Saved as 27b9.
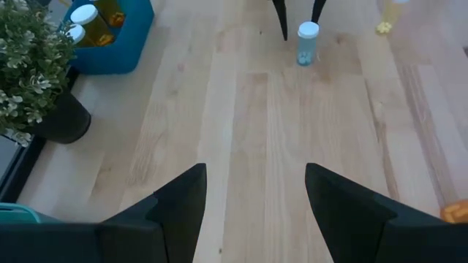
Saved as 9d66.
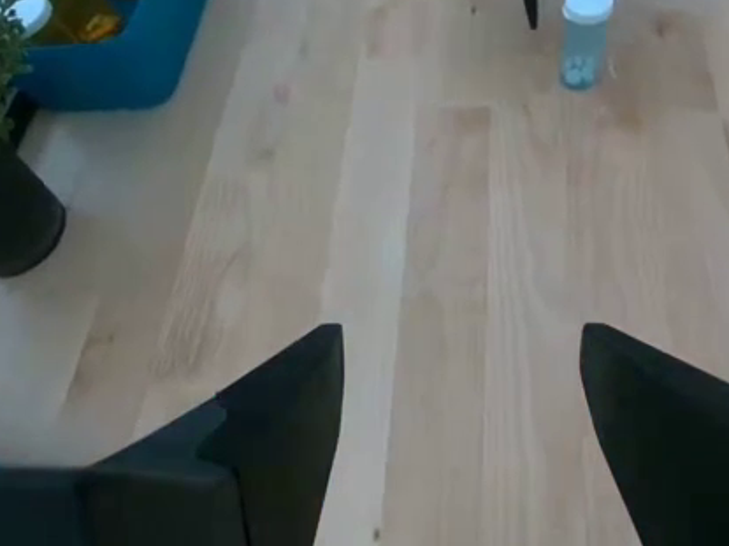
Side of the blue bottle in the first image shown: right.
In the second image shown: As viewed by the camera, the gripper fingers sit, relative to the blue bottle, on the left.
